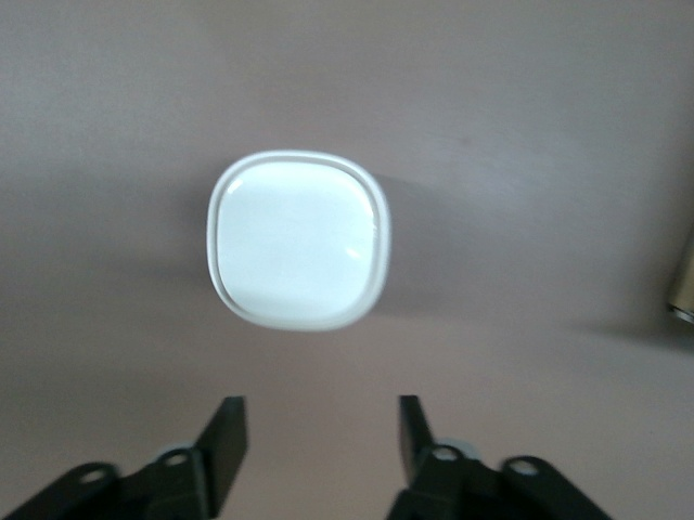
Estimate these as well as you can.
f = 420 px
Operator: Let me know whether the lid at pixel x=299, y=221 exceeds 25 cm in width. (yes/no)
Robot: no
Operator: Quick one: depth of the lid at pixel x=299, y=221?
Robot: 296 mm
